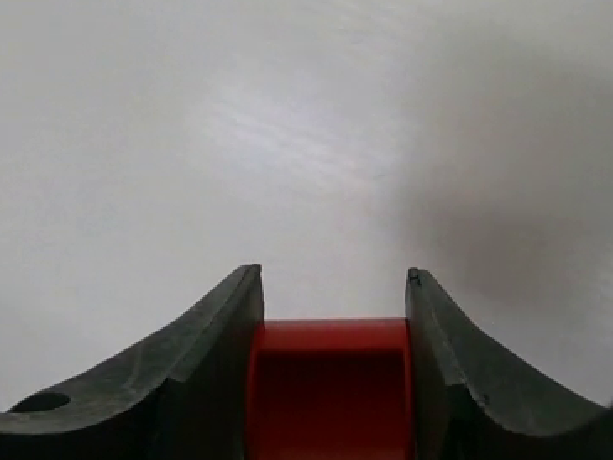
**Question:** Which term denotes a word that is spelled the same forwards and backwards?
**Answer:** A palindrome

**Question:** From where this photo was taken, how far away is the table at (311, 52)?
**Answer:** 194 mm

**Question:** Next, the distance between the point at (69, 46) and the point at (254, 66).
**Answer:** 67 mm

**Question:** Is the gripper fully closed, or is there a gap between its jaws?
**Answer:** The gripper is not fully closed, as there is a gap between its jaws.

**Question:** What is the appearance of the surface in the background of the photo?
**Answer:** A plain, pale grey or whitish surface

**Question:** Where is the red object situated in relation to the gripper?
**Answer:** The red object is between the two jaws of the gripper.

